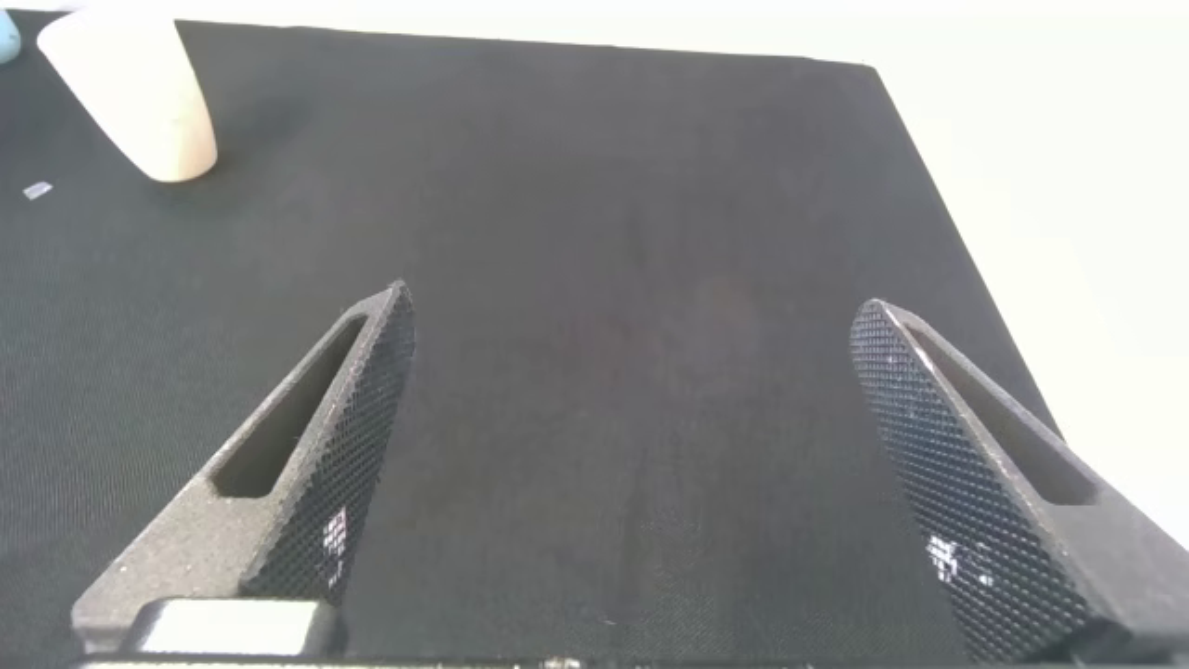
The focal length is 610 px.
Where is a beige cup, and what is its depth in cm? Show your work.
Pixel: (130, 93)
Opposite edges: (96, 122), (187, 54)
Span in pixels = sqrt((187 - 96)^2 + (122 - 54)^2) = 114 px
True span: about 8.0 cm
Distance from the camera = focal length * true span / span in pixels = 610 * 8.0 / 114 = 42.8 cm
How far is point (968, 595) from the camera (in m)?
0.09
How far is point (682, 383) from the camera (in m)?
0.37
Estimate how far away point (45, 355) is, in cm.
36.2
